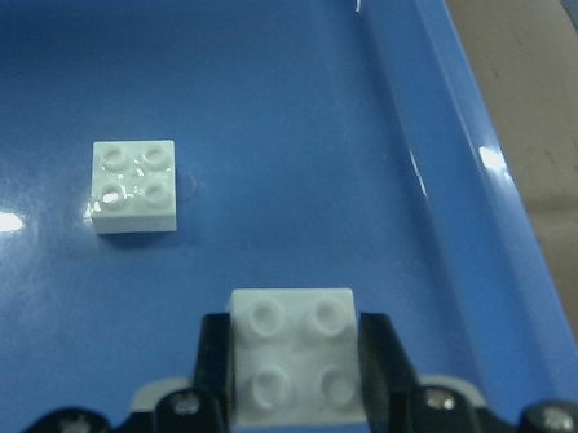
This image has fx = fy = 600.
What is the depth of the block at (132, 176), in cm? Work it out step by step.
Real size ≈ 3.6 cm
Endpoints: (132, 141), (132, 232)
Apparent size = 232 - 141 = 91 px
Depth = focal length · real size / apparent size = 600 · 3.6 / 91 = 23.7 cm
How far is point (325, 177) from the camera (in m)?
0.265
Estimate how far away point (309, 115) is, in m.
0.280
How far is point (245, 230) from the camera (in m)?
0.249
